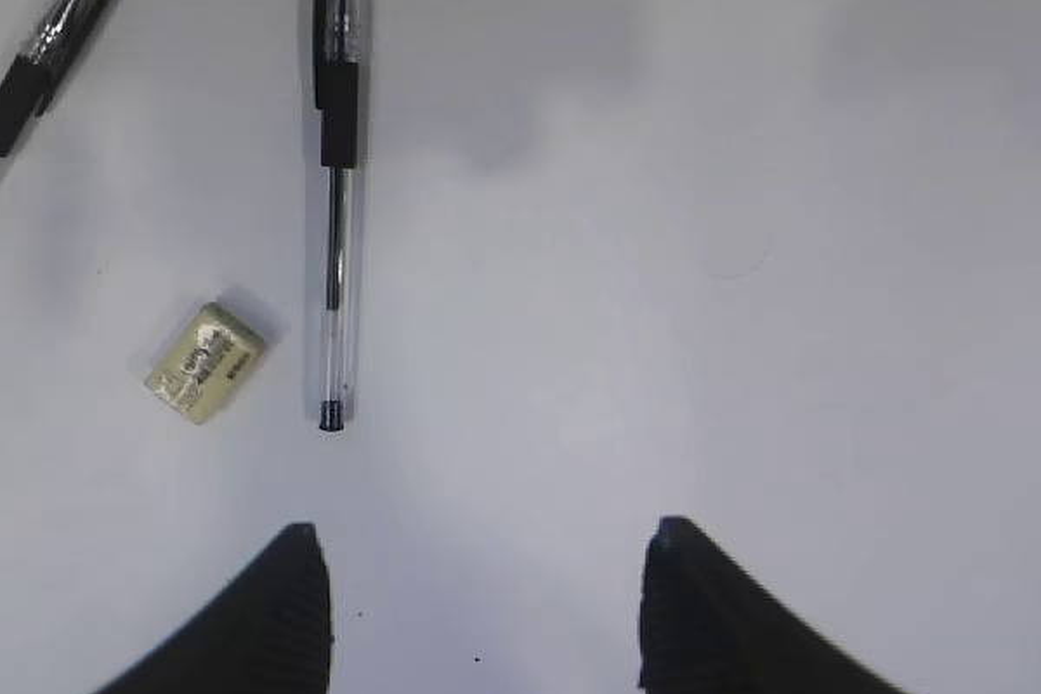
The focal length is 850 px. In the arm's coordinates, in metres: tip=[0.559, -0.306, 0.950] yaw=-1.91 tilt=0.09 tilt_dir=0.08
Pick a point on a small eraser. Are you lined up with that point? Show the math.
Small eraser: at (202, 372)
Where the gripper would land: (490, 281)
Gap right in the image ~ -0.089 m
Gap up in the image ~ -0.026 m
Image right, in the arm's axes = (cos(yaw), sin(yaw)) = (cos(-1.91), sin(-1.91)) = (-0.333, -0.943)
Image up, in the arm's axes = (-sin(yaw), cos(yaw)) = (0.943, -0.333)
Move = gap right * image right + gap up * image up = -0.089 * (-0.333, -0.943) + (-0.026) * (0.943, -0.333) = (0.005, 0.093) m
New position = tip + move = (0.559, -0.306) + (0.005, 0.093) = (0.564, -0.213) m
Length of the move = sqrt(0.005**2 + 0.093**2) = 0.093 m
Lined up (within 0.02 m)? 0.093 >= 0.02, so no
